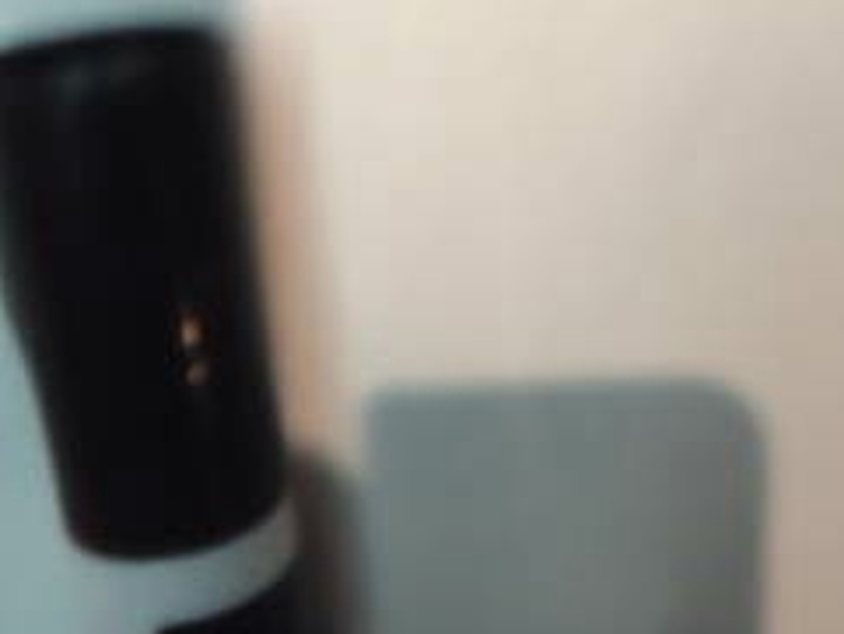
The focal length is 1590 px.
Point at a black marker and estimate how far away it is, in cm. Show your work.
Location: (106, 159)
Opposite edges: (76, 544), (289, 502)
Span in pixels = sqrt((289 - 76)**2 + (544 - 502)**2) = 217 px
Physical span ~ 1.4 cm
Depth = focal length * physical span / span in pixels = 1590 * 1.4 / 217 = 10.3 cm
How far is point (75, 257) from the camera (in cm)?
9.7
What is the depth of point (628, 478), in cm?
12.0
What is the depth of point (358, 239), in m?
0.112
